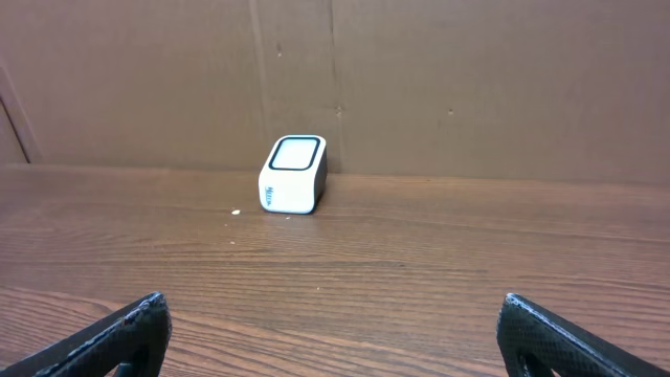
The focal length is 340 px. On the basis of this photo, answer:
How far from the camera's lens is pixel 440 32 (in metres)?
0.53

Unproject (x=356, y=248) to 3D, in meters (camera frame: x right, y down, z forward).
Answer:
(0.032, 0.079, 0.439)

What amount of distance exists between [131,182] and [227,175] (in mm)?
203

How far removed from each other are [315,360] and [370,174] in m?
0.41

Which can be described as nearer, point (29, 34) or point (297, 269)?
point (297, 269)

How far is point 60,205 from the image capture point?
62.4cm

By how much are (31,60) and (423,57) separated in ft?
2.79

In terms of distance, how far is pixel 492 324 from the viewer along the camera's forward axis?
315 mm

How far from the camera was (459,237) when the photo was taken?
0.45 meters

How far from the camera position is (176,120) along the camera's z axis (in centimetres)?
72.5

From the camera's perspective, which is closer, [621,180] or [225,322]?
[225,322]

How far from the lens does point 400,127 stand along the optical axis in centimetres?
61.0

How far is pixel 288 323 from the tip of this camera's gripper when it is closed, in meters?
0.26

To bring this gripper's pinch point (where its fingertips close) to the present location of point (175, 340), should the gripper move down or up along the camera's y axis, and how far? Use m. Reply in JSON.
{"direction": "down", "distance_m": 0.113}

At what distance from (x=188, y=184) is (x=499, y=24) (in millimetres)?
608

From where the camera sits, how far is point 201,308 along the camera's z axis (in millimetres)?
360

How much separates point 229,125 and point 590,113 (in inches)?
25.09

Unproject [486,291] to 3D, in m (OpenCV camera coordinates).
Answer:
(0.161, 0.109, 0.353)

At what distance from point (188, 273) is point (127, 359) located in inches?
14.47

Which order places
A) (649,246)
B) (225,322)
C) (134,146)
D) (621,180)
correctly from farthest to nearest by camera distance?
(134,146) > (621,180) > (649,246) > (225,322)

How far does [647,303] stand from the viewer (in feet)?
1.06

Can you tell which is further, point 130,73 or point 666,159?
point 130,73

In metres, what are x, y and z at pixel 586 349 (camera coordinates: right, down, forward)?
(0.048, 0.031, 0.064)

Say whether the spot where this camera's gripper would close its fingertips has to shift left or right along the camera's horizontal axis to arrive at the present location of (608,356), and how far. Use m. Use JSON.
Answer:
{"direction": "right", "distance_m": 0.050}

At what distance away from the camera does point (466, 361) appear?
11.12 inches

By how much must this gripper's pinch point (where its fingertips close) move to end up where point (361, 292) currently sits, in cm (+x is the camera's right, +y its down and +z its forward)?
(3.2, 7.9, 27.1)

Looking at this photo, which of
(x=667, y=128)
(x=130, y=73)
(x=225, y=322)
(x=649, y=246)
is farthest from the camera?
(x=130, y=73)
